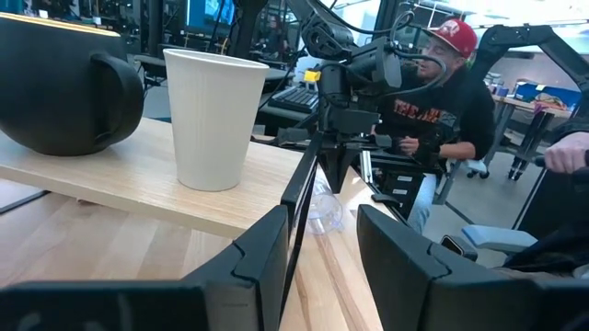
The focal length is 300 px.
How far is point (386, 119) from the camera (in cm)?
92.4
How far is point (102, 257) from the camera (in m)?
0.359
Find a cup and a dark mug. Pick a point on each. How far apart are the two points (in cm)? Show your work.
Cup: pixel (215, 82), depth ~ 20.8 cm
Dark mug: pixel (72, 87), depth ~ 22.4 cm
Gap in the image plane ~ 11.4 cm
Depth gap = 22.4 - 20.8 = 1.6 cm
Total distance = sqrt(gap in the image plane**2 + depth gap**2) = sqrt(11.4**2 + 1.6**2) = 11.5 cm
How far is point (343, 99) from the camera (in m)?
0.464
